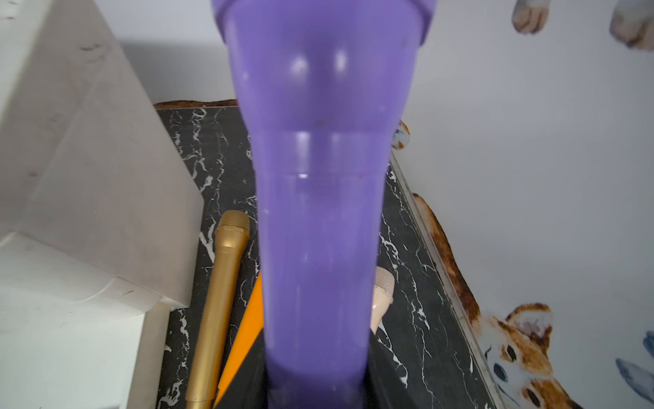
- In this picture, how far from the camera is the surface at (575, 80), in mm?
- 246 mm
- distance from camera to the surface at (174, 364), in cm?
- 28.0 cm
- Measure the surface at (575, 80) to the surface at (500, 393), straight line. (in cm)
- 39.9 cm
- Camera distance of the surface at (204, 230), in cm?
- 36.4 cm
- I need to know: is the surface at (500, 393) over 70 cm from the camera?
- no
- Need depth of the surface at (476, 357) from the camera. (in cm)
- 35.7 cm
